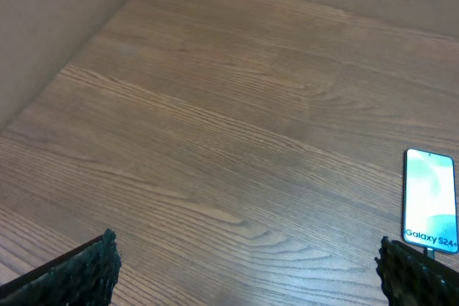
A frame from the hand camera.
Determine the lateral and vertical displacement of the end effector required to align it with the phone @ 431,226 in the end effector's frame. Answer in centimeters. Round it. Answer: right by 26 cm, then down by 20 cm
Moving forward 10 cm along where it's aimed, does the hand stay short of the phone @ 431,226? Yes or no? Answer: yes
